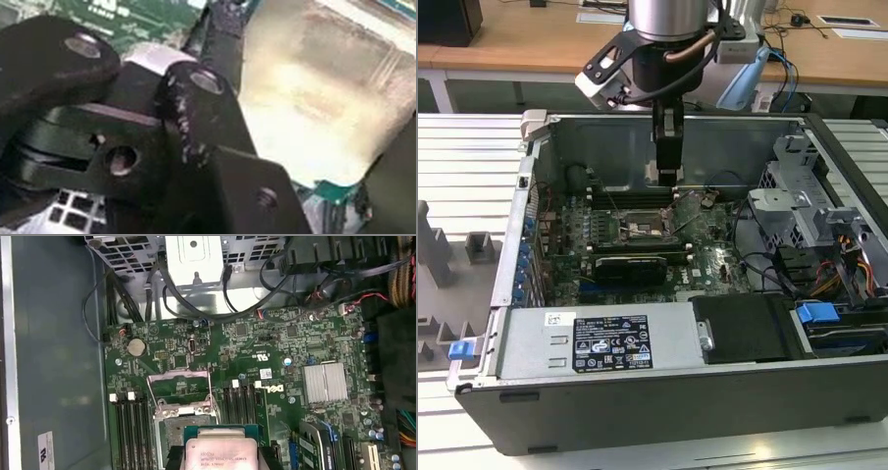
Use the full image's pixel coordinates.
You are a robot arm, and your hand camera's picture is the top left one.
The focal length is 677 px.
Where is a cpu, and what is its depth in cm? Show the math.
Location: (331, 82)
Endpoints: (243, 31), (404, 122)
Span in pixels = √((404 - 243)² + (122 - 31)²) = 185 px
True span ≈ 4.1 cm
Distance = focal length · true span / span in pixels = 677 · 4.1 / 185 = 15.0 cm
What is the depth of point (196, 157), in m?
0.093
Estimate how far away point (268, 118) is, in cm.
14.9
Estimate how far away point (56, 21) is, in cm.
10.6
